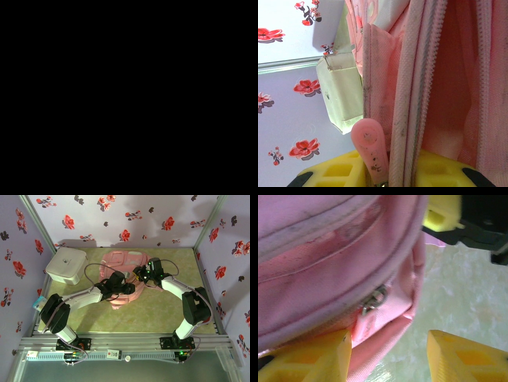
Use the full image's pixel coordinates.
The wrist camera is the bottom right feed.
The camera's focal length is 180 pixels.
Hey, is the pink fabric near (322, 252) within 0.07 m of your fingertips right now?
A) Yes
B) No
A
